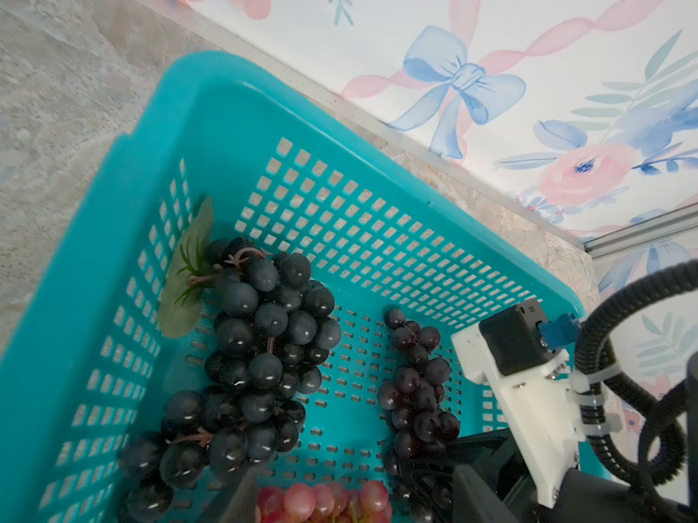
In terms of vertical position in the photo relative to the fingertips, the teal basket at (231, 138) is further up.
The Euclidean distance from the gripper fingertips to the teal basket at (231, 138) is 15 cm.
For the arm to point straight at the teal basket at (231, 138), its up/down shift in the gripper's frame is 8 cm up.
